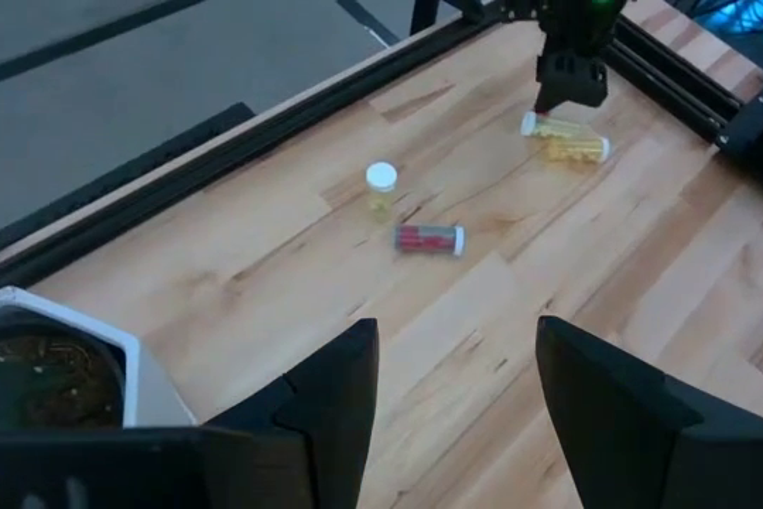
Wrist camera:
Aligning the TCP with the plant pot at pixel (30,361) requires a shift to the left.
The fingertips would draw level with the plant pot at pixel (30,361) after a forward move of 0.096 m.
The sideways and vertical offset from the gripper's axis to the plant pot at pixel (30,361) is 0.202 m left and 0.069 m down.
